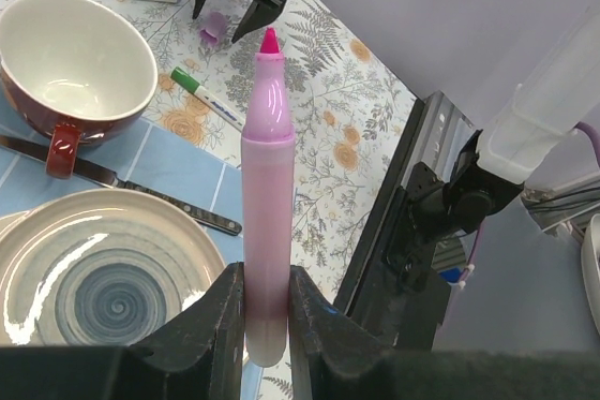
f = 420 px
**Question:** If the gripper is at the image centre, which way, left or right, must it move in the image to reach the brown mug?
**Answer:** left

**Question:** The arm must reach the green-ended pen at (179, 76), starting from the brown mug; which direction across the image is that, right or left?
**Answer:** right

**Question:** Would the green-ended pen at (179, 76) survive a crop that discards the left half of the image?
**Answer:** no

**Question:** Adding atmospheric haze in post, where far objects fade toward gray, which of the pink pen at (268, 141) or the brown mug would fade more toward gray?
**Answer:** the brown mug

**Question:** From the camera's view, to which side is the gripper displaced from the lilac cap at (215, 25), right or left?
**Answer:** right

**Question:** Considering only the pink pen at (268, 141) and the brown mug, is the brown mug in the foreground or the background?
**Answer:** the background

